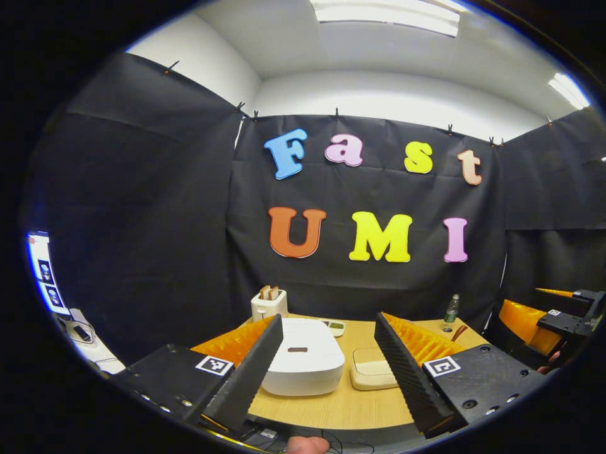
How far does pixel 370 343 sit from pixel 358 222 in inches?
27.22

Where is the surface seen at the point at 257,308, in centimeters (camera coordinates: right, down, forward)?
(-20.5, 38.4, 77.7)

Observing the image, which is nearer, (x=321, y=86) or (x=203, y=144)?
(x=203, y=144)

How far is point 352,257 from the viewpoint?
40.97 inches

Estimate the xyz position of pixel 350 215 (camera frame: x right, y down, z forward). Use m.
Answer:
(0.255, -0.068, 1.062)

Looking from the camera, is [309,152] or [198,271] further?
[309,152]

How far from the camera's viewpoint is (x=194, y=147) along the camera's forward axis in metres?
0.89

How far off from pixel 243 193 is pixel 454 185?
4.105 feet

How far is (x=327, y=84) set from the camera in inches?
48.22

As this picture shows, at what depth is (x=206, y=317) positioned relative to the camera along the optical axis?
951 millimetres

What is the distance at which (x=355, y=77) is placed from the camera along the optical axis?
1.18 metres

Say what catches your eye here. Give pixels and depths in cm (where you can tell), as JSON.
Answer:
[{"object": "clear rice box", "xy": [372, 369]}, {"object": "worktop", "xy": [338, 403]}, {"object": "white rice cooker", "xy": [303, 356]}, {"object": "toaster", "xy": [268, 304], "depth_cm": 77.7}]

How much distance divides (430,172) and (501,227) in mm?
595

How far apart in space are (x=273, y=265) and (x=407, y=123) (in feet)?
4.28

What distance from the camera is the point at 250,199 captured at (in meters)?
1.16

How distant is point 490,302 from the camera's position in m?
0.69

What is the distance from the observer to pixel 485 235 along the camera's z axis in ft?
2.62

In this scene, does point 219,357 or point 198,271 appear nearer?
point 219,357
